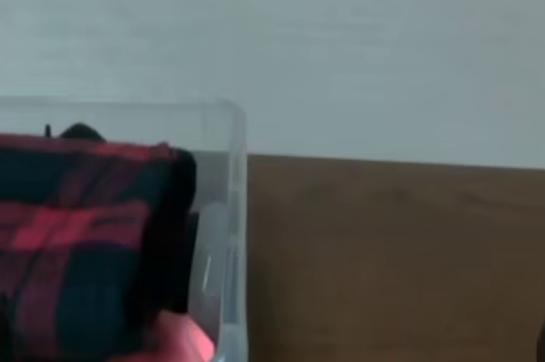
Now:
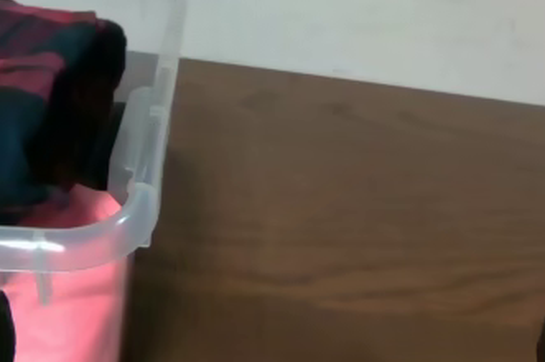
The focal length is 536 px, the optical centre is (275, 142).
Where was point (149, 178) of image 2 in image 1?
[235, 317]
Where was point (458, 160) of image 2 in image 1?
[528, 241]
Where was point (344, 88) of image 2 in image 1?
[401, 171]
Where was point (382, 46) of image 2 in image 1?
[436, 128]
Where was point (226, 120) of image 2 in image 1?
[288, 216]
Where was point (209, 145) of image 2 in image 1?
[274, 244]
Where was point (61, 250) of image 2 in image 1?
out of view
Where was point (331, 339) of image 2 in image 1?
out of view
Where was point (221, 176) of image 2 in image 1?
[289, 277]
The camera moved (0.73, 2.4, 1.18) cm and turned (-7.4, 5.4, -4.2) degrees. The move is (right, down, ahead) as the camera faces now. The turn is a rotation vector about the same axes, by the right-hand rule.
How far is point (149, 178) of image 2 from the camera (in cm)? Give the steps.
In image 1: (235, 317)
Lens distortion: small
Corrected for the turn = (235, 317) rotated by (7.4, -5.4, 4.2) degrees = (176, 240)
Shift in y = 240 - 178 = 62 px
Pixels from centre = 240 - 142 = 98 px
Depth = (focal length * move down - pixels from centre * move ahead) / shift = (536 * 2.4 - 98 * 1.18) / 62 = (1286.4 - 115.64) / 62 = 1170.76 / 62 = 18.9 cm
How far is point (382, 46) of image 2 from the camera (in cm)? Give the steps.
In image 1: (436, 128)
Lens distortion: small
Corrected for the turn = (436, 128) rotated by (7.4, -5.4, 4.2) degrees = (387, 69)
Shift in y = 69 - 46 = 23 px
Pixels from centre = 69 - 142 = -73 px
Depth = (focal length * move down - pixels from centre * move ahead) / shift = (536 * 2.4 - (-73) * 1.18) / 23 = (1286.4 - (-86.14)) / 23 = 1372.54 / 23 = 59.7 cm
